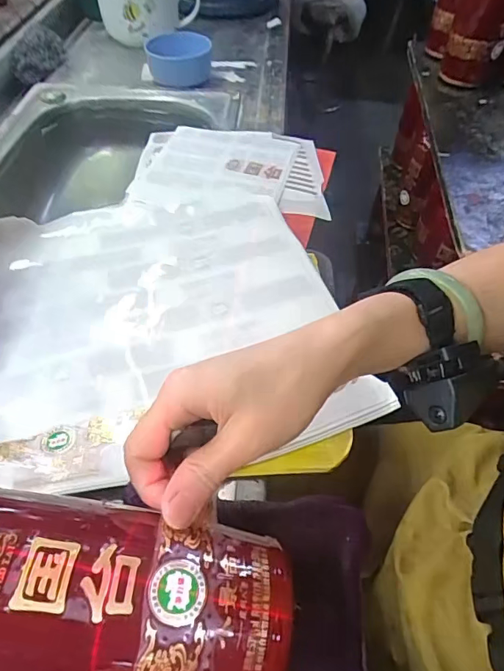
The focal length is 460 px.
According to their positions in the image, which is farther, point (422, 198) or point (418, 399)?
point (422, 198)

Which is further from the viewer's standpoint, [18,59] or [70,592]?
[18,59]

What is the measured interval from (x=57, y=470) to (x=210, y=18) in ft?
3.422

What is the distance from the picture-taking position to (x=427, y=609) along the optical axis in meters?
0.312

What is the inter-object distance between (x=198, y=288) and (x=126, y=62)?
2.314 feet

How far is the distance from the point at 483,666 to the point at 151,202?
0.525 metres

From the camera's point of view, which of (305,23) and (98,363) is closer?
(98,363)

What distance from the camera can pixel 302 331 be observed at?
254 millimetres

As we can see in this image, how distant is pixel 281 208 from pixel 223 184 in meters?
0.081

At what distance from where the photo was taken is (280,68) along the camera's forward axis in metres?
0.828

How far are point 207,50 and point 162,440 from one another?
0.798 m

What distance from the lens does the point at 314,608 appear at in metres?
0.265

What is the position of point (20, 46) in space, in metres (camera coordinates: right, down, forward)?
(-0.389, -0.487, 0.777)

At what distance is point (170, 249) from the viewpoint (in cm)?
49.2

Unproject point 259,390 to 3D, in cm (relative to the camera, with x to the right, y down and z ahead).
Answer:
(0.4, 2.8, 23.6)

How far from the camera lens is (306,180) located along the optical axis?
60.0 centimetres

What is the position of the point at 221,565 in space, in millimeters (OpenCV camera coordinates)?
(-14, 108, 216)

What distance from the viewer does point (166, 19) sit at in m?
0.843

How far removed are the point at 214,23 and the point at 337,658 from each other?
1171mm

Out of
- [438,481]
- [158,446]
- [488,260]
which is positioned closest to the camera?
[158,446]

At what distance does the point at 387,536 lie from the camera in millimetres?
459

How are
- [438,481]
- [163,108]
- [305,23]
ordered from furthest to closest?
[305,23] > [163,108] > [438,481]

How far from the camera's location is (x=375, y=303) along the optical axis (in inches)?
11.19
